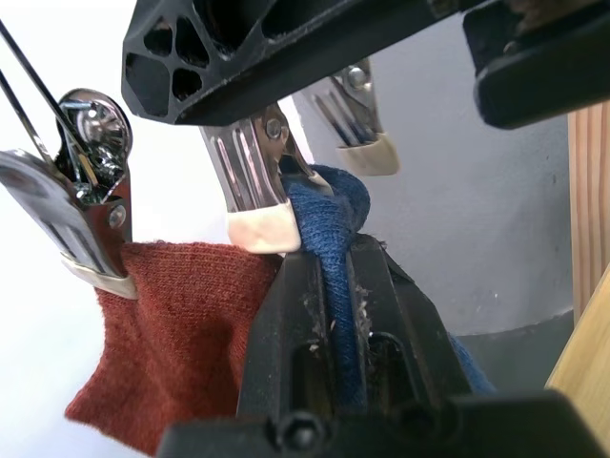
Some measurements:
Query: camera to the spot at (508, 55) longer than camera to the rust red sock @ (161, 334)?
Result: No
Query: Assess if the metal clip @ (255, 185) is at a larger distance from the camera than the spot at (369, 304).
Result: Yes
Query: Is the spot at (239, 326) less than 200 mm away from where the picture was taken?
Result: Yes
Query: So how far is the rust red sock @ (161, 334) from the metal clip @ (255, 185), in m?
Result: They're about 0.053 m apart.
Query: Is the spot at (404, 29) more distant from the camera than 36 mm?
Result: Yes
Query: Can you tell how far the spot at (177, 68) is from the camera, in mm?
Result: The spot at (177, 68) sits about 71 mm away.
